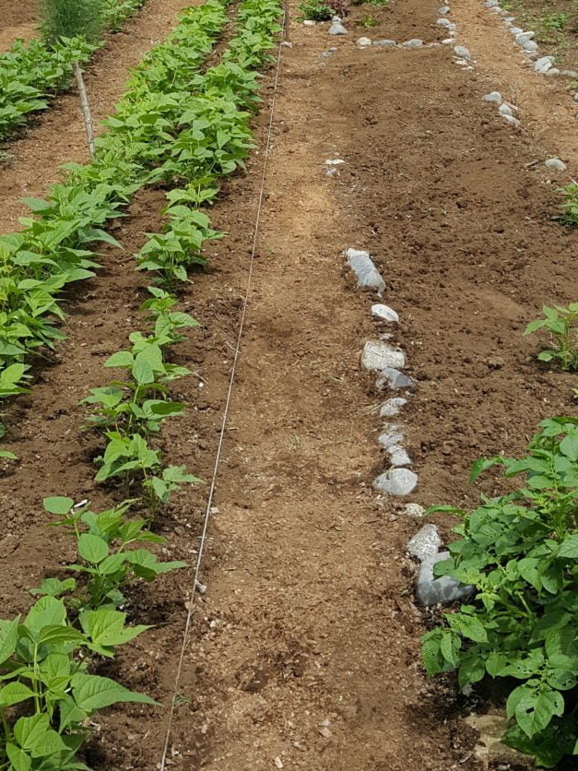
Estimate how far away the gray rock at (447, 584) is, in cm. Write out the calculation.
Endpoints: (414, 590), (474, 590)
Actual size ≈ 17.3 cm
Apparent size = 474 - 414 = 60 px
Focal length ≈ 1010 px
Depth = focal length · actual size / apparent size = 1010 · 17.3 / 60 = 291.2 cm
